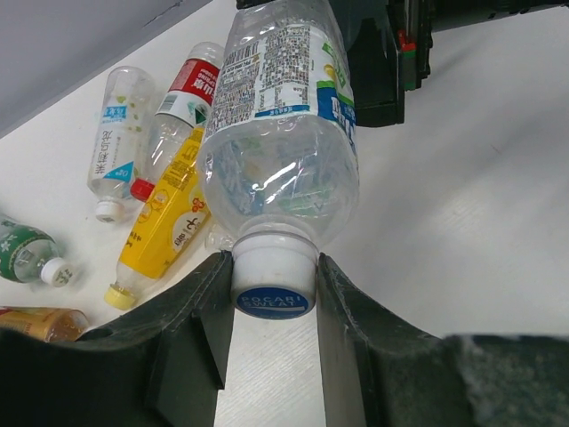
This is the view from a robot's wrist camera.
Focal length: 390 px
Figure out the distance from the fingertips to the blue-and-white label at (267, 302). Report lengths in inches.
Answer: 0.8 inches
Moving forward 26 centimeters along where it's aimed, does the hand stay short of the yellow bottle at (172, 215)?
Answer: no
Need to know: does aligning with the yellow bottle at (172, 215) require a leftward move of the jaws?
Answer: yes
